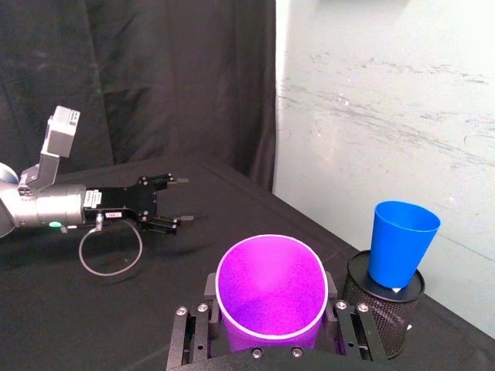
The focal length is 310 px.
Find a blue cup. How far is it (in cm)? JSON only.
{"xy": [407, 243], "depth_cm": 29.4}
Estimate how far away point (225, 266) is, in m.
0.15
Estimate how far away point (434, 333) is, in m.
0.39
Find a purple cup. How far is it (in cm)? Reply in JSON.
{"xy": [271, 280], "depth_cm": 17.0}
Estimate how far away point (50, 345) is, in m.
0.36
